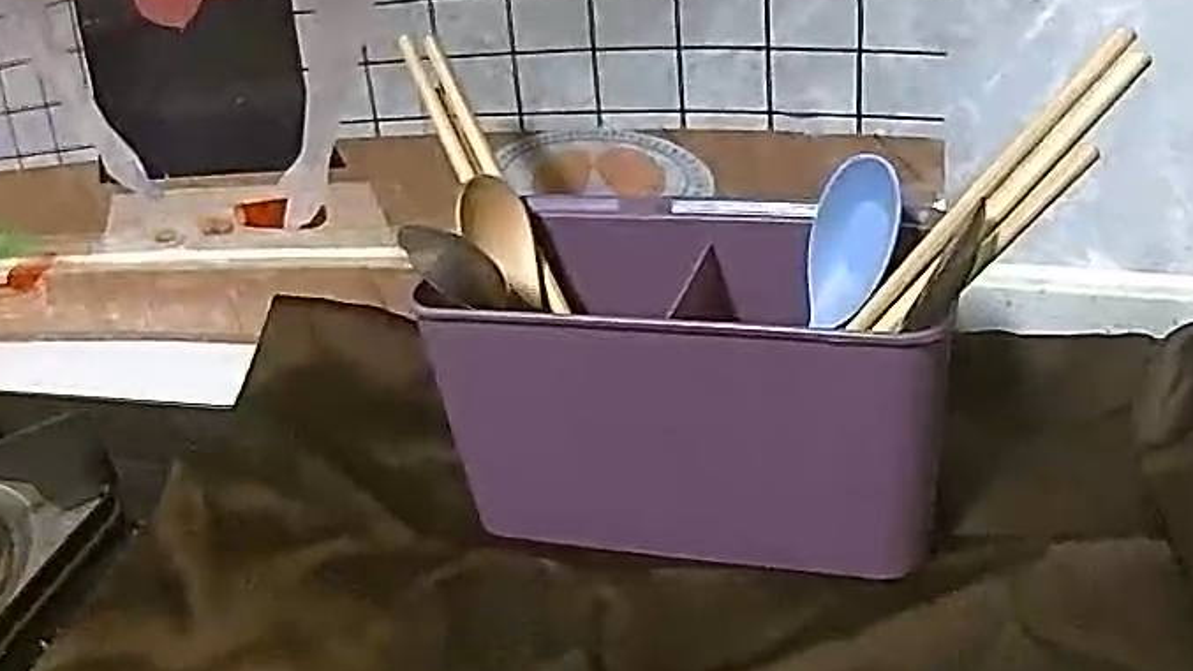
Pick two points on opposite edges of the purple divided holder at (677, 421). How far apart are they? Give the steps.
True size ~ 18.0 cm
Edges: (428, 356), (942, 407)
Apparent size = sqrt((942 - 428)**2 + (407 - 356)**2) = 517 px
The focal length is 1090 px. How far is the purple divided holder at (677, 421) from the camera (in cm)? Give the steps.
Distance from the camera = focal length * true size / apparent size = 1090 * 18.0 / 517 = 37.9 cm
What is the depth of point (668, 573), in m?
0.395
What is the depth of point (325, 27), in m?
0.488
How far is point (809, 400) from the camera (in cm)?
34.9
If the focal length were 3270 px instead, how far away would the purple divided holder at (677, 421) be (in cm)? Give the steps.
Distance from the camera = focal length * true size / apparent size = 3270 * 18.0 / 517 = 113.8 cm
